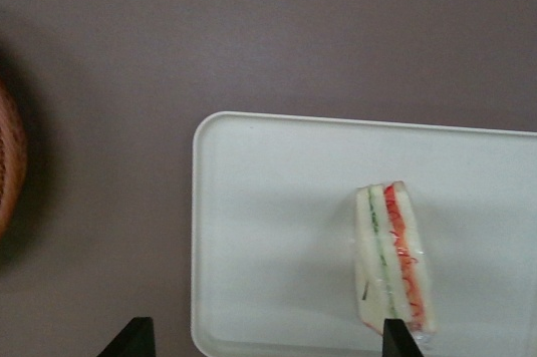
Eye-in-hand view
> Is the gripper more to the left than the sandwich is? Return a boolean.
true
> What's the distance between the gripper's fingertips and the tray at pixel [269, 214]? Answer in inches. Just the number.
9.5
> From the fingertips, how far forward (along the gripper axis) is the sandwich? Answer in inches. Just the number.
6.8
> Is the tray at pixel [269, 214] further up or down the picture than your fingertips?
up
